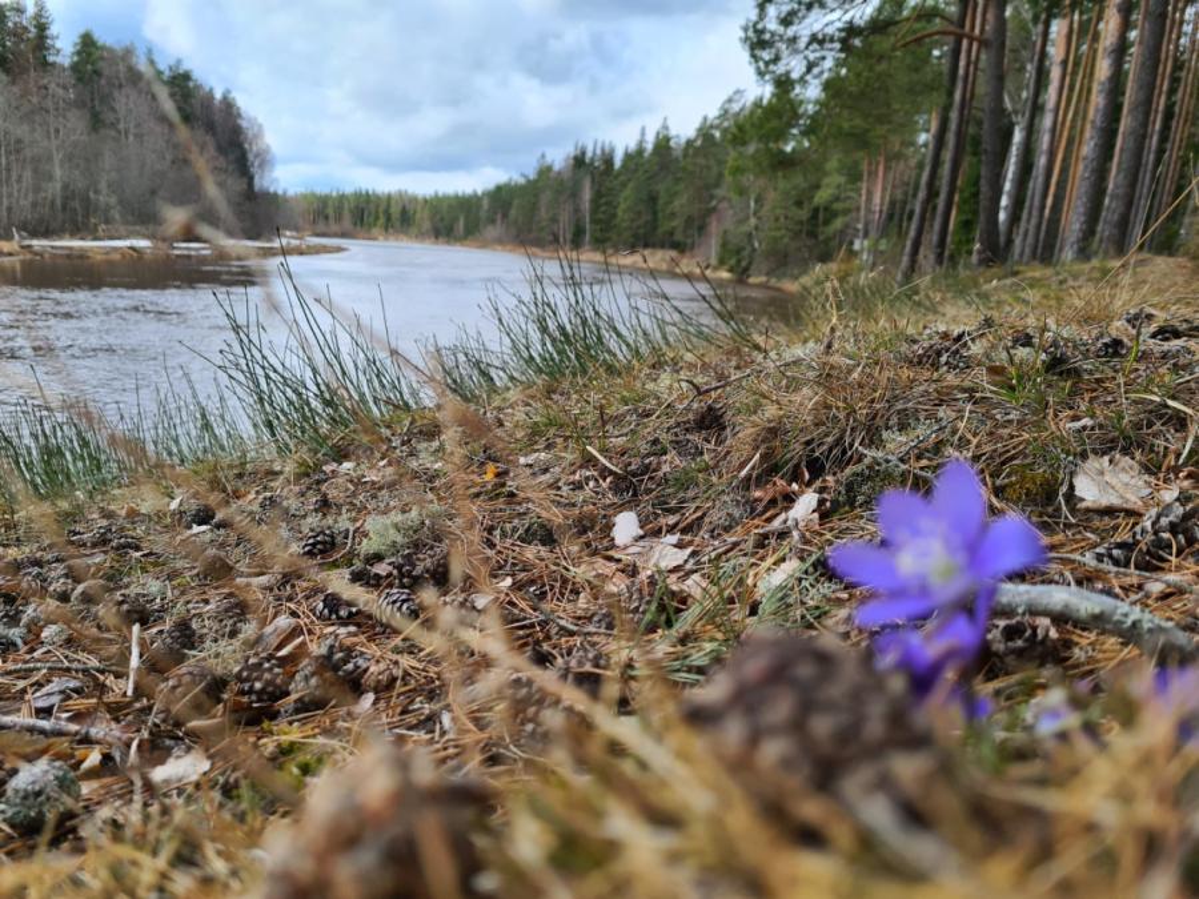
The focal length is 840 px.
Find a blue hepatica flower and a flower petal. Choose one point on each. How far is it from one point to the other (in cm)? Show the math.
Blue hepatica flower: at (935, 577), depth ~ 11.4 cm
Flower petal: at (959, 501), depth ~ 11.6 cm
Gap in the image plane ~ 1.1 cm
Depth gap = 11.6 - 11.4 = 0.2 cm
Total distance = sqrt(gap in the image plane**2 + depth gap**2) = sqrt(1.1**2 + 0.2**2) = 1.1 cm
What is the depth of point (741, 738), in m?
0.10
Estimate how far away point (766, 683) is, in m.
0.10
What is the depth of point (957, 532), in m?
0.12
